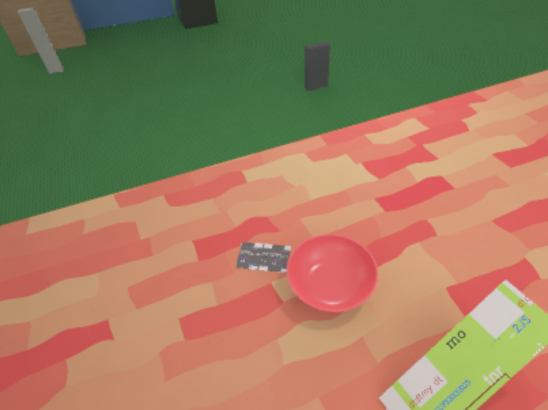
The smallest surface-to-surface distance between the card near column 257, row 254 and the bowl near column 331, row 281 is 0.024m.
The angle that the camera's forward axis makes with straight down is 44°.
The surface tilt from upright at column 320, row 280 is 90°.
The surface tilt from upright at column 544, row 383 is 90°.
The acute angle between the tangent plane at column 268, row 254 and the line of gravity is 90°.
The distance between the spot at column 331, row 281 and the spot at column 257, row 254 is 0.133m.
